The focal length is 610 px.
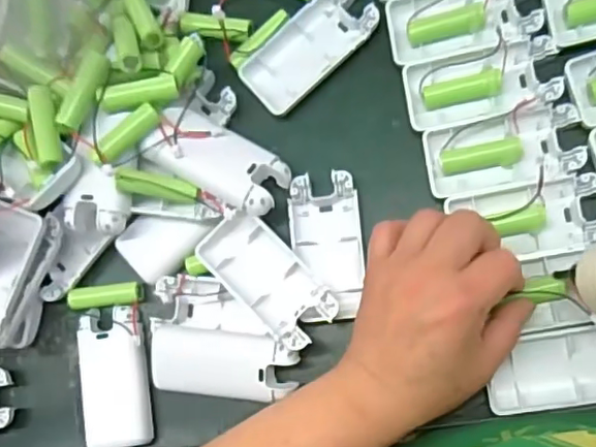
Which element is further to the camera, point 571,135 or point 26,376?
point 26,376

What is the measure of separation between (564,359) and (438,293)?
11.0 cm

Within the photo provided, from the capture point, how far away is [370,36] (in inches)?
16.55

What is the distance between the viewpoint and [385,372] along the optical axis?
0.321 metres

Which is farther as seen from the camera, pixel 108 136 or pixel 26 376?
pixel 26 376

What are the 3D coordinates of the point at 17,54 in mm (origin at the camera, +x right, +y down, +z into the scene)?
(-168, -99, 399)

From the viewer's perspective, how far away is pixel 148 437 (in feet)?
1.316

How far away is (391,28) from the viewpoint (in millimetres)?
415

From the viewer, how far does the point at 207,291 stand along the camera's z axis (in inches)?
16.53

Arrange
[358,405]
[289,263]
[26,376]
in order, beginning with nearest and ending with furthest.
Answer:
1. [358,405]
2. [289,263]
3. [26,376]

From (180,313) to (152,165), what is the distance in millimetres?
98

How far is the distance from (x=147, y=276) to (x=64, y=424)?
119 mm

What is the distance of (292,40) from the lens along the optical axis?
17.13 inches

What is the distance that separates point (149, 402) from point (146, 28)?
0.241 meters

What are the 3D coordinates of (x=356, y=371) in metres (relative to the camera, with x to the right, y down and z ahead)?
(0.033, 0.083, 0.332)

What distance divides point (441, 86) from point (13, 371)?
34.9 centimetres

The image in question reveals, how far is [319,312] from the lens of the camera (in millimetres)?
373

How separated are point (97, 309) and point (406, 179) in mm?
225

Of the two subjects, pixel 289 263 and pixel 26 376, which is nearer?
pixel 289 263

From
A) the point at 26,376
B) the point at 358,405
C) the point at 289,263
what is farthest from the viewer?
the point at 26,376

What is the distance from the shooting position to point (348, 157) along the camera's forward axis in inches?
16.62

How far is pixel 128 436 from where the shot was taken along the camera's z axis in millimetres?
400

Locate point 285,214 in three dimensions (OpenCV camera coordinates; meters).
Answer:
(-0.007, -0.004, 0.401)
